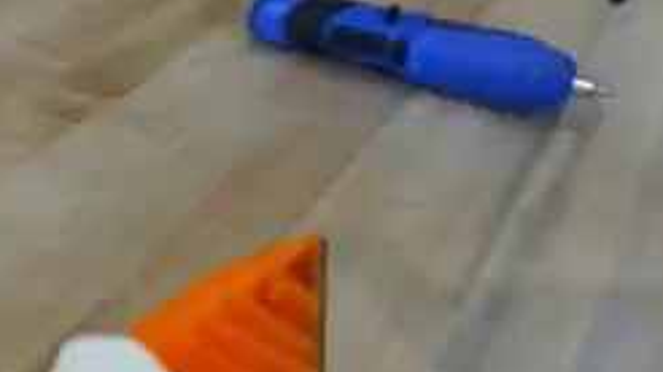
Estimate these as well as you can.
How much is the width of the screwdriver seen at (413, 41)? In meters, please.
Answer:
Best guess: 0.044 m.
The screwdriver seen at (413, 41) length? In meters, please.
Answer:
Maybe 0.233 m.
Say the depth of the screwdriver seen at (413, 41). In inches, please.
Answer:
I'd estimate 23.6 in.
